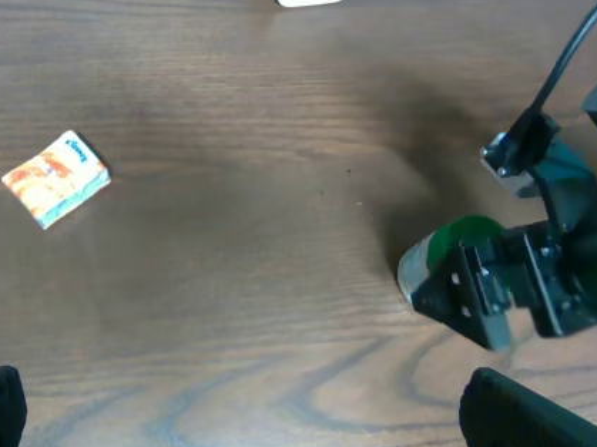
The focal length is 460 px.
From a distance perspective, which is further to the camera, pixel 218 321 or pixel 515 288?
pixel 218 321

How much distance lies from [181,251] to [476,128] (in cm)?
34.6

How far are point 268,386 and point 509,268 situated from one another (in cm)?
20.7

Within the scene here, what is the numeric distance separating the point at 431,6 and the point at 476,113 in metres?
0.15

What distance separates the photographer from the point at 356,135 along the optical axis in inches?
19.33

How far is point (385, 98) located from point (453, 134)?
8.2cm

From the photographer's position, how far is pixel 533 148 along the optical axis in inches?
12.30

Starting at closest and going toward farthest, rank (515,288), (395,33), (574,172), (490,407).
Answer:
1. (490,407)
2. (515,288)
3. (574,172)
4. (395,33)

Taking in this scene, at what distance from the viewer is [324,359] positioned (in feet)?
1.32

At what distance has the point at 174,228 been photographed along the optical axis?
0.41 m

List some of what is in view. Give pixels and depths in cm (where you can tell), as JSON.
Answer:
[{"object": "jar", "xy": [460, 237]}, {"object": "worktop", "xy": [251, 301], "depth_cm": 40.5}]

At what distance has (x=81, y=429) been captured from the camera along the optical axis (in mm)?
337

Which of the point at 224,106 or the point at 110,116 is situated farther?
the point at 224,106

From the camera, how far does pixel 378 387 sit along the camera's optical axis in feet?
1.33

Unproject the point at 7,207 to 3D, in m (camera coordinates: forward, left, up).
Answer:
(0.379, 0.256, 0.015)

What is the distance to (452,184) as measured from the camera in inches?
19.59

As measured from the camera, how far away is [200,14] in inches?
19.66

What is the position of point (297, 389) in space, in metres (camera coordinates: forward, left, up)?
(0.389, 0.002, -0.139)
